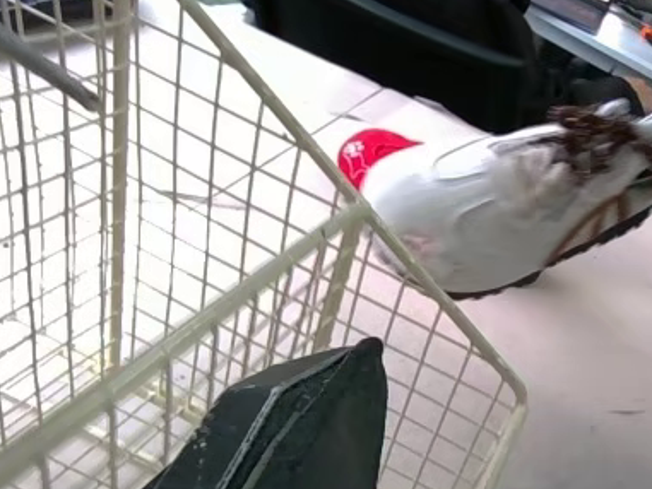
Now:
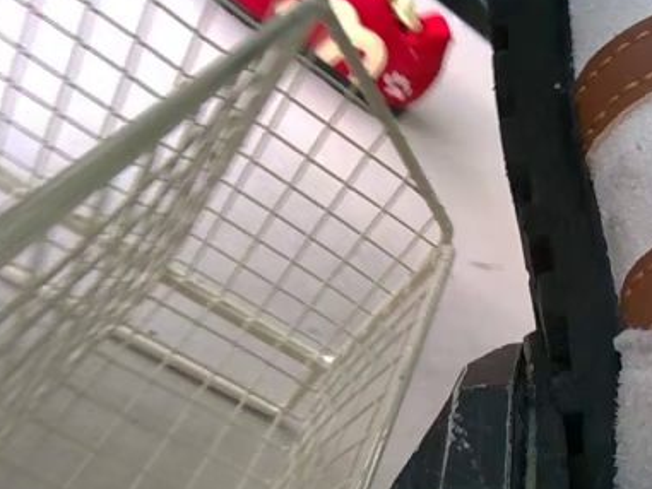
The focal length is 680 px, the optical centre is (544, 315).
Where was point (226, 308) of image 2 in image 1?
out of view
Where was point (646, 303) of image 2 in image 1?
moved
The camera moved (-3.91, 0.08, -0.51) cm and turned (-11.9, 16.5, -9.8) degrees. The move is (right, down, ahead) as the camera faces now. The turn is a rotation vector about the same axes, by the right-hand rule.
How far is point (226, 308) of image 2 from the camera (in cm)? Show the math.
Same point in image 1: out of view, so can't triangulate
Depth by eye ≈ 26.5 cm
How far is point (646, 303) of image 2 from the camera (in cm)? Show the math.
Same point in image 1: it moved, so can't triangulate
Depth by eye ≈ 7.4 cm
